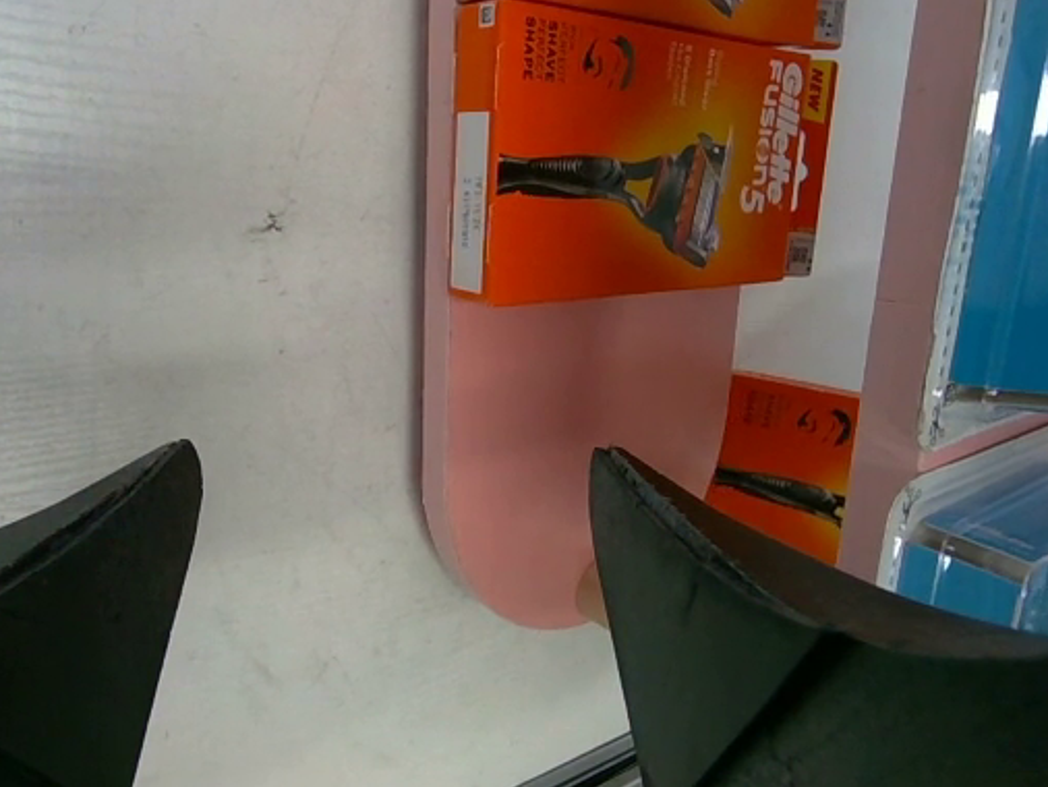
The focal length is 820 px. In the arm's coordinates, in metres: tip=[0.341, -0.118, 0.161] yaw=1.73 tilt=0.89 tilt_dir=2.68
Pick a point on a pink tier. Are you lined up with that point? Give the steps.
Pink tier: at (533, 388)
Spot straight below the gripper: (154, 342)
Error right in the picture ≈ 0.145 m
Error up in the picture ≈ -0.029 m
Picture right, in the arm's axes = (cos(yaw), sin(yaw)) = (cos(1.73), sin(1.73)) = (-0.159, 0.987)
Picture up, in the arm's axes = (-sin(yaw), cos(yaw)) = (-0.987, -0.159)
Move = error right · picture right + error up · picture up = 0.145 · (-0.159, 0.987) + (-0.029) · (-0.987, -0.159) = (0.006, 0.148) m
Target = tip + move = (0.341, -0.118) + (0.006, 0.148) = (0.347, 0.030) m
Distance to move = √(0.006² + 0.148²) = 0.148 m
Lined up (within 0.02 m)? 0.148 ≥ 0.02, so no
